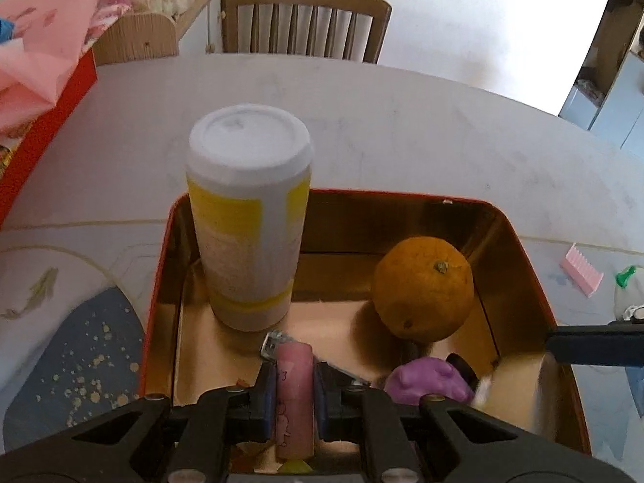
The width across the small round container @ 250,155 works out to 41mm.
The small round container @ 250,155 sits 107mm from the camera.
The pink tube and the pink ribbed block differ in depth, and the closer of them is the pink tube.
